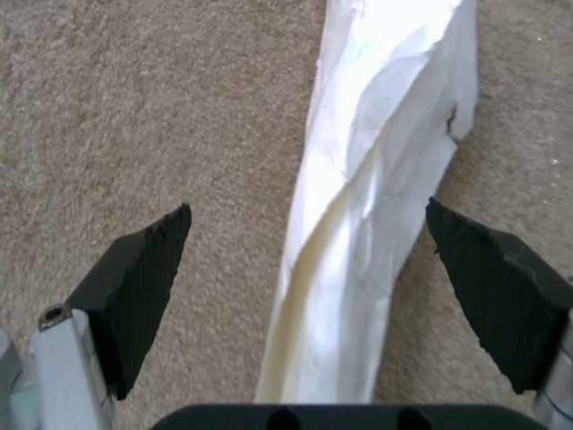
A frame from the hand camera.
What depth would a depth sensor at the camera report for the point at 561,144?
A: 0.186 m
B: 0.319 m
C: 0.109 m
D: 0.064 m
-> A: 0.186 m
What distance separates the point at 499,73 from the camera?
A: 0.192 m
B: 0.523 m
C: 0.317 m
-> A: 0.192 m
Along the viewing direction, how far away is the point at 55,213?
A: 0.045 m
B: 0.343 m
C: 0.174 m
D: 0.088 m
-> C: 0.174 m
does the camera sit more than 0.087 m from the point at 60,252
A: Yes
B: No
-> A: Yes
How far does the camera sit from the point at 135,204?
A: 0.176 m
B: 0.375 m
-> A: 0.176 m
